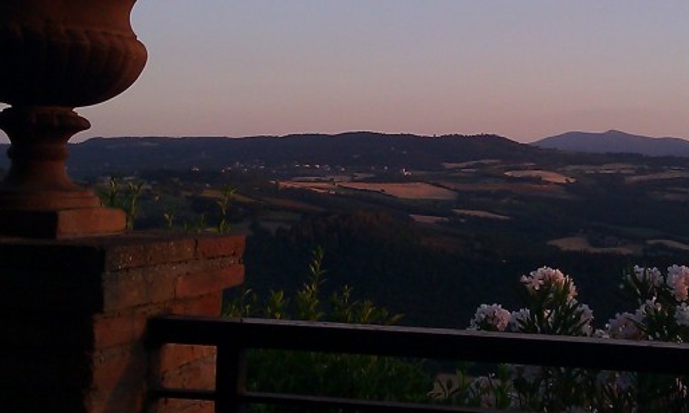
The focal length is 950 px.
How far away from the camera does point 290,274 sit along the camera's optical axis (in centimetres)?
438

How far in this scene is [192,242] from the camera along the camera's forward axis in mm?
2317

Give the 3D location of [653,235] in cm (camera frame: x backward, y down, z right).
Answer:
(-648, 20, 213)

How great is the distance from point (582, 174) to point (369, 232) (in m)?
3.60

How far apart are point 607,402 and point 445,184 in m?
5.69

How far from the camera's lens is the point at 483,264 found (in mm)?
5616

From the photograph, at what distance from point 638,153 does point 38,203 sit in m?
9.15

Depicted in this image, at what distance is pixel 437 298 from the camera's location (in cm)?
526

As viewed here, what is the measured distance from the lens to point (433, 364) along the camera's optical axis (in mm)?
4156

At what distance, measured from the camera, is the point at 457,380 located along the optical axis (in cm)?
366

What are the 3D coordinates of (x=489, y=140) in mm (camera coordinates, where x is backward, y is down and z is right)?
(-10912, -764, 1683)

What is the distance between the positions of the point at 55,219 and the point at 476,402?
1.91 meters

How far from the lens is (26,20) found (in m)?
2.10

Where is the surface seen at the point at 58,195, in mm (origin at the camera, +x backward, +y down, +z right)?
(-2229, -28, -650)

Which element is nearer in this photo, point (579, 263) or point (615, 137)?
point (579, 263)

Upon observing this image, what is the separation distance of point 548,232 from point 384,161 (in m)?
2.77

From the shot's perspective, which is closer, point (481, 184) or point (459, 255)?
point (459, 255)

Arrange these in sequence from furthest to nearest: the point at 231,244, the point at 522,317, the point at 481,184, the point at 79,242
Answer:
1. the point at 481,184
2. the point at 522,317
3. the point at 231,244
4. the point at 79,242

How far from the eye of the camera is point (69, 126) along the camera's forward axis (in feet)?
7.43

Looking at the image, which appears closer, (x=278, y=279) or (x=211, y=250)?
(x=211, y=250)

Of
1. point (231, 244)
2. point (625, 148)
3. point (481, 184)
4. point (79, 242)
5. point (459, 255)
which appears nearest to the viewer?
point (79, 242)

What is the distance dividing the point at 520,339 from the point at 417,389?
1.89 m

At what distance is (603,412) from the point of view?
392 centimetres
